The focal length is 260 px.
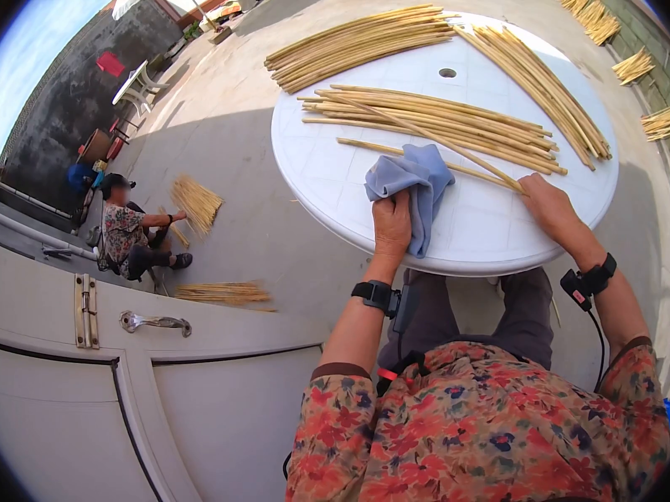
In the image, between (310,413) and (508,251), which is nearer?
(310,413)

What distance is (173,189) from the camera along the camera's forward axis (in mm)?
1843

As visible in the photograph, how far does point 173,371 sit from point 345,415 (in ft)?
0.961

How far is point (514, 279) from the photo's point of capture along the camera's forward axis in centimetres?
57.2

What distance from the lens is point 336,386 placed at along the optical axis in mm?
264

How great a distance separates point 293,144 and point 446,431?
0.566 m

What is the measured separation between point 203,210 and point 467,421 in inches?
70.59

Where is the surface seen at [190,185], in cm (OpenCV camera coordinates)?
(-111.7, -50.7, 172.9)

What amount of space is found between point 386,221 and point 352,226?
0.355 ft

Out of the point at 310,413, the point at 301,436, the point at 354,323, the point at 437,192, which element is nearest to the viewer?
the point at 301,436

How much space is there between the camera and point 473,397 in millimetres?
204

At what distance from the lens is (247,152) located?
5.189ft

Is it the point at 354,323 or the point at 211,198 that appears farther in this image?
the point at 211,198

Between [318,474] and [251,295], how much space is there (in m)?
1.235

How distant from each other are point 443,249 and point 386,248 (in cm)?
10.1

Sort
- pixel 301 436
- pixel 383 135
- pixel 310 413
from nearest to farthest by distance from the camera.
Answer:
pixel 301 436, pixel 310 413, pixel 383 135

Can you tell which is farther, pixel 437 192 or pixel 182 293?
pixel 182 293

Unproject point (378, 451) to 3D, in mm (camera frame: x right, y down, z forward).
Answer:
(39, 180, 177)

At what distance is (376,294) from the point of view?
0.341m

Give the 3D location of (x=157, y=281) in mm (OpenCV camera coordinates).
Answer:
(-1407, 247, 1687)

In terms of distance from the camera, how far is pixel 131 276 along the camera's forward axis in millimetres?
1428

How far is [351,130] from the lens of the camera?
0.490m

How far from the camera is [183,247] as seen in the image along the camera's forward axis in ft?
5.364
